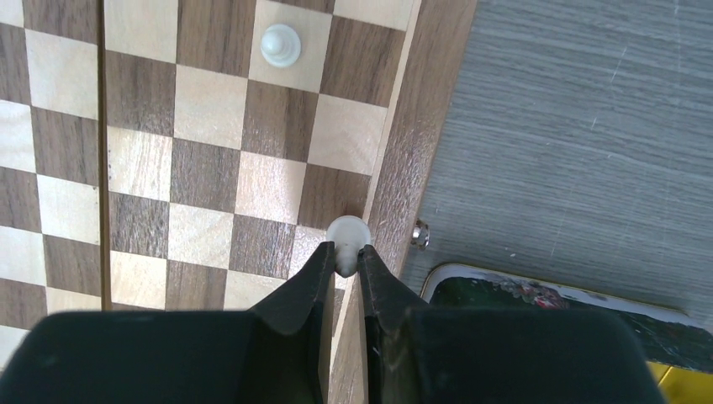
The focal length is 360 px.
Seen from the camera, the spot at <412, 58> lies at a depth of 14.8 centimeters.
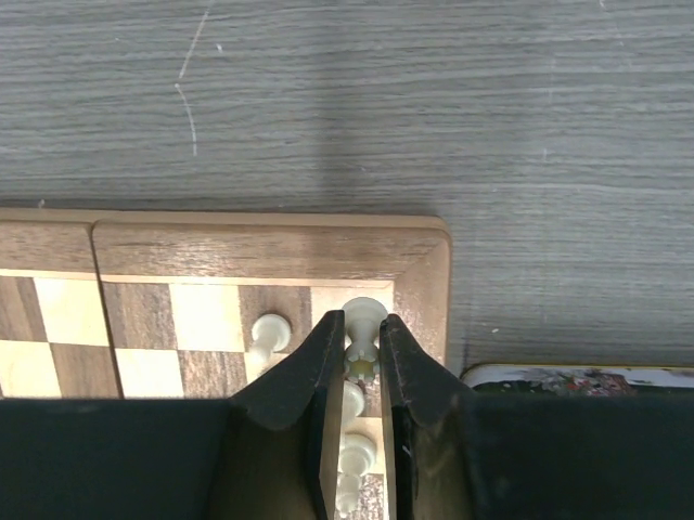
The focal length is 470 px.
Seen from the camera, the spot at <43, 246> lies at a depth of 19.6 centimeters.
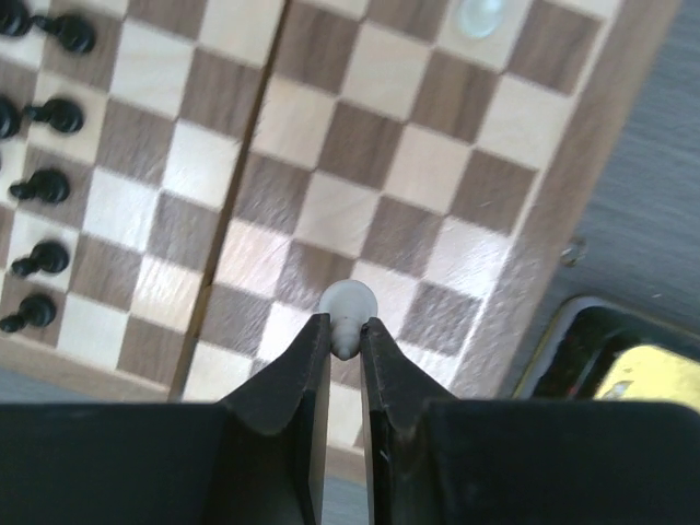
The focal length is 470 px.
Seen from the camera, the spot at <398, 381> lies at a depth of 9.0 centimeters.
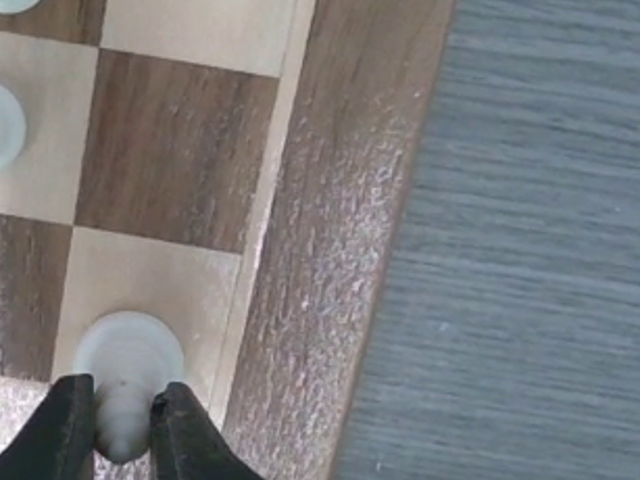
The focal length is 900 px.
Seen from the camera, the spot at <222, 9> lies at a depth of 14.7 centimeters.
